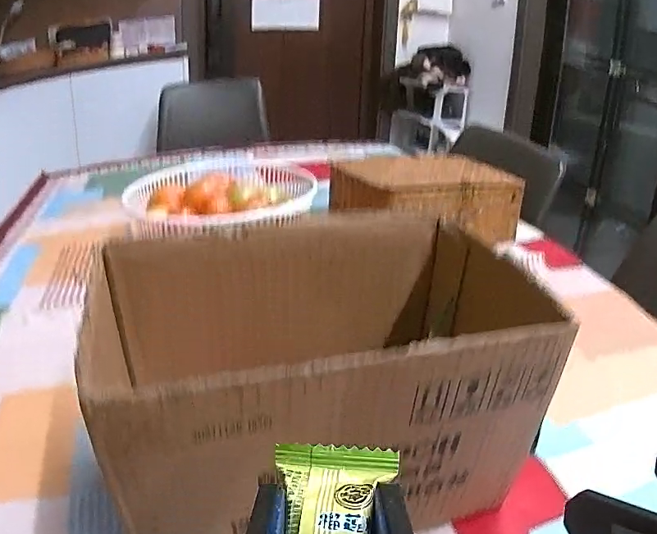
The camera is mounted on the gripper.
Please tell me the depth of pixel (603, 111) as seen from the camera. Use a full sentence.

Pixel (603, 111) has a depth from the camera of 1.59 m.

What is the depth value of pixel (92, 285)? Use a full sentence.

Pixel (92, 285) is at a depth of 0.24 m.

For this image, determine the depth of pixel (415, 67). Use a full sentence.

From where the picture was taken, pixel (415, 67) is about 2.26 m away.

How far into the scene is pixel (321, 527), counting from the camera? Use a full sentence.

Measured from the camera, pixel (321, 527) is 0.10 m away.

